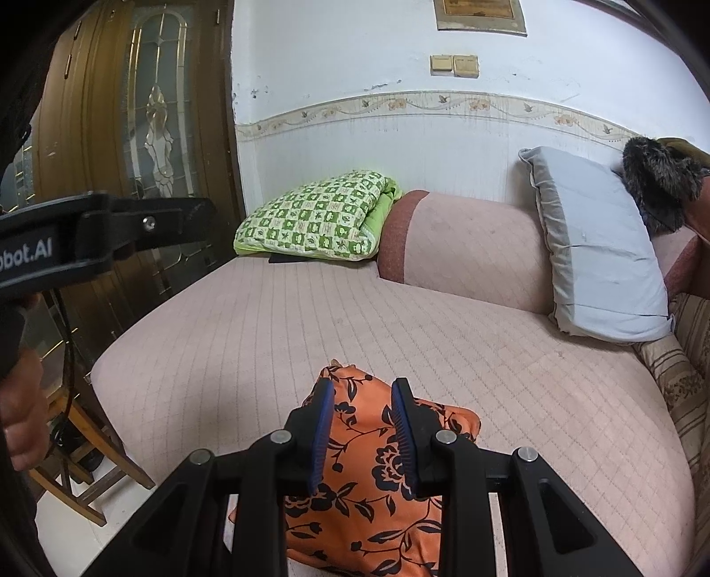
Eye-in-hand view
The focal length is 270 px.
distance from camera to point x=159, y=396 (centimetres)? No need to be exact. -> I'd say 37 cm.
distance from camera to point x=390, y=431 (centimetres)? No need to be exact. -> About 28 cm.
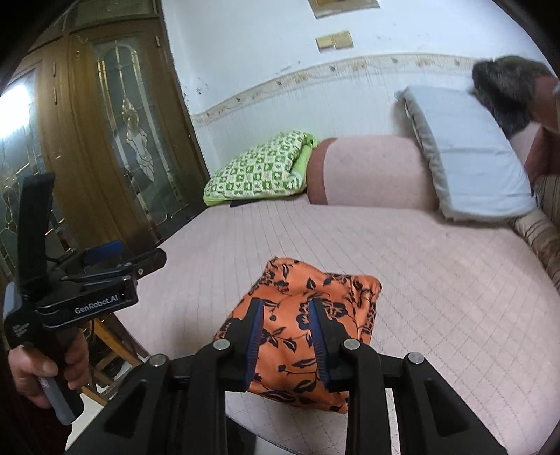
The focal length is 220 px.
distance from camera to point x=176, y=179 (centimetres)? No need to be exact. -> I'd say 113 cm.
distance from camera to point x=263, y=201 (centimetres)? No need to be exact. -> About 84 cm.
